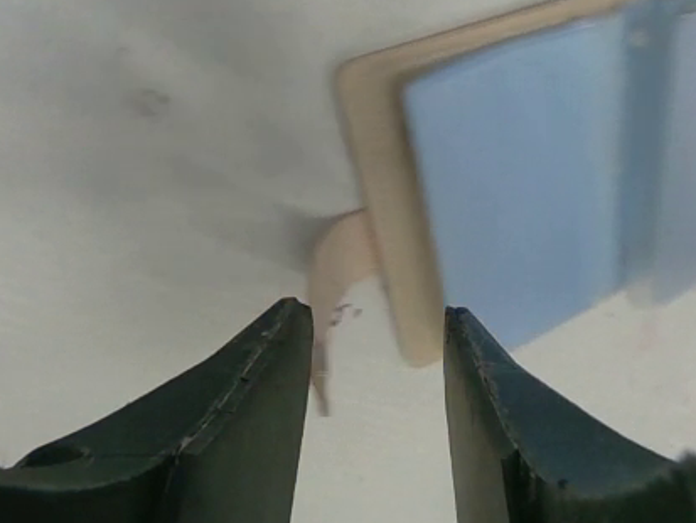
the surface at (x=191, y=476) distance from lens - 7 cm
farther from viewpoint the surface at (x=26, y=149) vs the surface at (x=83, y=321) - the surface at (x=83, y=321)
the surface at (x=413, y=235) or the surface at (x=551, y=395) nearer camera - the surface at (x=551, y=395)
